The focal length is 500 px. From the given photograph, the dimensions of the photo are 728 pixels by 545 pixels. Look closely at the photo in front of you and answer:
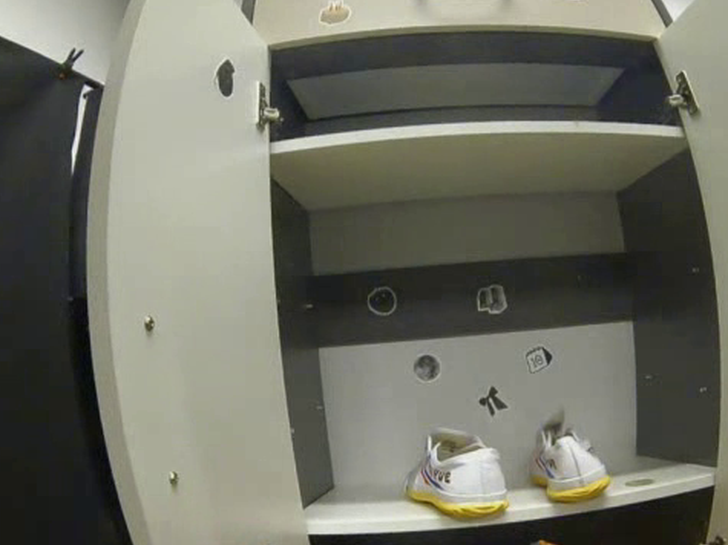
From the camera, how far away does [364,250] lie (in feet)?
2.389

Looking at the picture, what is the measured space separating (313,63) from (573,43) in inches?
12.70

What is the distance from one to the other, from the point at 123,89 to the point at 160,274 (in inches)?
5.02

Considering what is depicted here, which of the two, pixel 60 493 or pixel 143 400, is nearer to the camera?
pixel 143 400

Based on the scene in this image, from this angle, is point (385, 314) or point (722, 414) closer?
point (722, 414)

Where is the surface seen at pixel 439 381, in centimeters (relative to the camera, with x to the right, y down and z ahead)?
(10.9, 18.1, 69.3)

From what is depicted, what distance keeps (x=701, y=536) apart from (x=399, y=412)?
18.31 inches

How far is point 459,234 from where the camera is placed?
720 mm

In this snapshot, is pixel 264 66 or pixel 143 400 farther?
pixel 264 66

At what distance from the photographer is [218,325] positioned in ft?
1.142

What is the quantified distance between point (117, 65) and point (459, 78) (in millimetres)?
503

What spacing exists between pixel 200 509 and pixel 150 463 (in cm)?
6.5

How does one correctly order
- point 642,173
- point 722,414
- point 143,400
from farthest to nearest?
point 642,173 > point 722,414 > point 143,400

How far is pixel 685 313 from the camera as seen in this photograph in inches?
19.39

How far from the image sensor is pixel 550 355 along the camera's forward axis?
682 millimetres

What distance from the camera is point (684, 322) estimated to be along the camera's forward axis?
49.9 centimetres

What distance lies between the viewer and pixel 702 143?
0.418 m

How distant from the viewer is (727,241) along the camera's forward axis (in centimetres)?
39.5

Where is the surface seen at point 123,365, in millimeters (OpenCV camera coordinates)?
(-123, 49, 224)

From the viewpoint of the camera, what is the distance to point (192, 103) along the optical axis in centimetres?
33.0

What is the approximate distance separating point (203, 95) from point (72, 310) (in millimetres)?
797

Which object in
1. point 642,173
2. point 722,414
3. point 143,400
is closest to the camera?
point 143,400

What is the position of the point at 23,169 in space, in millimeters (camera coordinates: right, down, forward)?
(-730, -281, 850)
